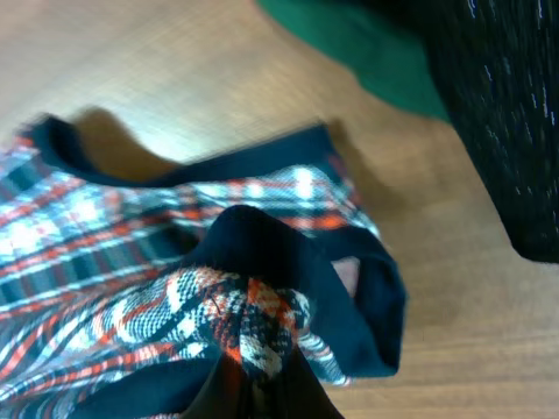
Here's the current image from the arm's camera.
Prompt: which one closer to camera, the spot at pixel column 402, row 402 or the spot at pixel column 389, row 25?
Response: spot at pixel column 389, row 25

Prompt: camera to the spot at pixel column 446, row 76 distance pls
Measure in meters.
Response: 0.102

Prompt: distance camera the spot at pixel column 433, row 311
Measure in meters.
Response: 0.194

Prompt: Please tell me the depth of the spot at pixel column 249, row 27 as seen from the camera. Measure in meters.
Response: 0.194

Prompt: Checking: how far is the spot at pixel column 114, row 123 from my camera right now, in meters?
Response: 0.233

Prompt: How far into the scene is the spot at pixel column 178, row 243, counting from the camera, in meters?
Response: 0.219

